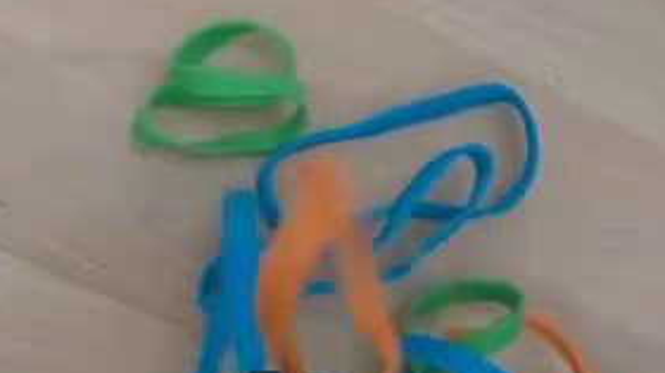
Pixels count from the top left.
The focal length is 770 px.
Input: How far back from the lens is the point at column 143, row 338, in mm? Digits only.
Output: 178
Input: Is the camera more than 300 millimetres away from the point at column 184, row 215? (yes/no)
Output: No
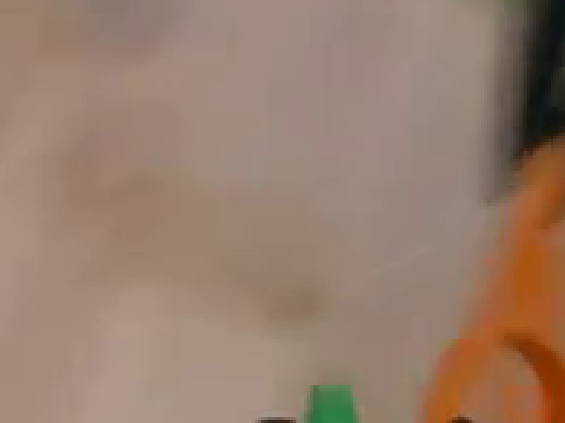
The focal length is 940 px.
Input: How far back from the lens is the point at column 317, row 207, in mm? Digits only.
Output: 246
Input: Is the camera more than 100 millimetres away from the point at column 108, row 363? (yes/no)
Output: Yes
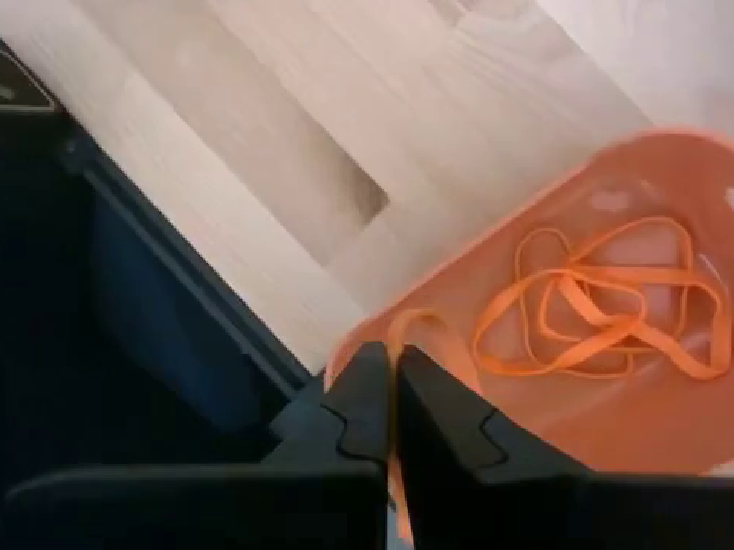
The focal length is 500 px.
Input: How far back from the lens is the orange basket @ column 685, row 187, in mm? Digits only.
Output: 177
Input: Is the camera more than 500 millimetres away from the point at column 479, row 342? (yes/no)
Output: No
